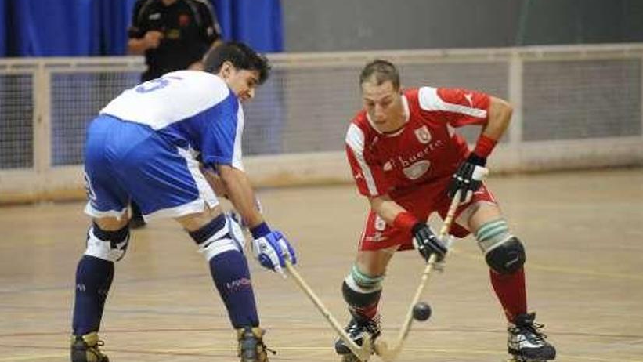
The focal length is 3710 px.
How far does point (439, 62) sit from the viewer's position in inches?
1476

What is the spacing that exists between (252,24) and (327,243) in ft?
31.6

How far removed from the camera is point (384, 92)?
16360 mm

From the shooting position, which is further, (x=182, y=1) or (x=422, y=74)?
(x=422, y=74)

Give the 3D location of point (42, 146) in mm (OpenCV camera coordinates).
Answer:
(-2495, -305, 33154)

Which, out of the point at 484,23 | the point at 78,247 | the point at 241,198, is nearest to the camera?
the point at 241,198

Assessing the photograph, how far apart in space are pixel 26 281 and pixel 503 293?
7.70 metres

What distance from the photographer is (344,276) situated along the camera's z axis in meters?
24.0

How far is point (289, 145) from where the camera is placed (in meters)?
36.2

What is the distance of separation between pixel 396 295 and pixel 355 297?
15.6 ft

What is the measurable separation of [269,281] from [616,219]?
7.29 meters

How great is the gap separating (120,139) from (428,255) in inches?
64.2

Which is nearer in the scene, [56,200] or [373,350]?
[373,350]

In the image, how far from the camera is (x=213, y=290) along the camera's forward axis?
22843 mm

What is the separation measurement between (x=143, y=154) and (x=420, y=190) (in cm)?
225

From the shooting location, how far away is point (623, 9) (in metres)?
43.5

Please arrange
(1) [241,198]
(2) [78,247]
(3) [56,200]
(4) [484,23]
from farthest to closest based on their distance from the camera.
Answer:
(4) [484,23] > (3) [56,200] > (2) [78,247] > (1) [241,198]

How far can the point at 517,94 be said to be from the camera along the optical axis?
3853cm

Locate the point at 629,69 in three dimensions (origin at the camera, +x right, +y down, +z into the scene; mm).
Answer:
(3340, -1211, 40223)

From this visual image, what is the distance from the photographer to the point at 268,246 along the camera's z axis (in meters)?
15.6

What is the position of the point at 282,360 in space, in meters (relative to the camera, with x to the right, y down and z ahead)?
(-0.18, 0.84, 17.31)

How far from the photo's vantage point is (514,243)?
16376 millimetres
